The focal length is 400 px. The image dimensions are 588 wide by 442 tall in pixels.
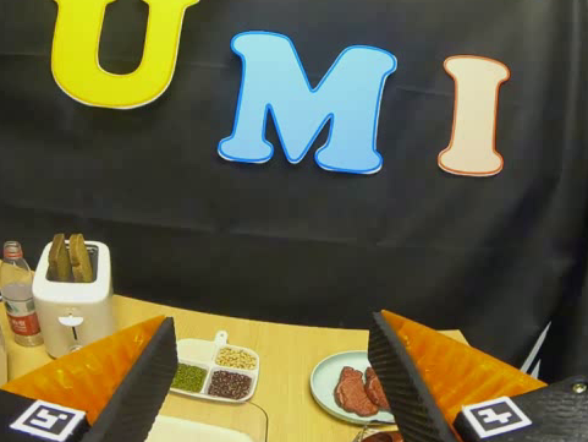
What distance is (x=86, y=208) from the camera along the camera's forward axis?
0.76m

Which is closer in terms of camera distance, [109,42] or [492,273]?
[109,42]

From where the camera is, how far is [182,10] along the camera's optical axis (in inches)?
25.66

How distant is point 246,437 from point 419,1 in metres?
0.97

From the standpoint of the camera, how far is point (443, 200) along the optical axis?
2.709ft

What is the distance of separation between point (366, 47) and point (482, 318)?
79.7 cm

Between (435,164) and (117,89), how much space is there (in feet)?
2.26

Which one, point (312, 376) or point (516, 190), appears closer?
point (312, 376)

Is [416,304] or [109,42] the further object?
[416,304]

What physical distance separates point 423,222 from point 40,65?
0.92 m

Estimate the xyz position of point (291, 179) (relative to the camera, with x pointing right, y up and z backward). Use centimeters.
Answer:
(-0.5, 9.4, -78.6)

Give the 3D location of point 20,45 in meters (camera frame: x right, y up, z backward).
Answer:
(-0.606, 0.409, -0.628)

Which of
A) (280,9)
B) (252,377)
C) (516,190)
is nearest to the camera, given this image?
(252,377)

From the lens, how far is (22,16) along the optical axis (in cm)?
60.6

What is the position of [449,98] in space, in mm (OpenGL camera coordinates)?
(342, 287, -768)

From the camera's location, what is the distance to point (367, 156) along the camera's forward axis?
0.79 meters

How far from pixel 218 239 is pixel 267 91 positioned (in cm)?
35.7

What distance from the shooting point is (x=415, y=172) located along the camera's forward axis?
2.640ft

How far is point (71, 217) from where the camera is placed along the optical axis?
76.2cm

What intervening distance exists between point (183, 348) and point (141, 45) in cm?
65.6

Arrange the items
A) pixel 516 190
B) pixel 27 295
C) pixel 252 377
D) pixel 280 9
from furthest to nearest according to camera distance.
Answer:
pixel 516 190, pixel 280 9, pixel 252 377, pixel 27 295

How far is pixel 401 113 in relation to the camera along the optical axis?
0.77m

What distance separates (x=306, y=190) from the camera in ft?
2.61
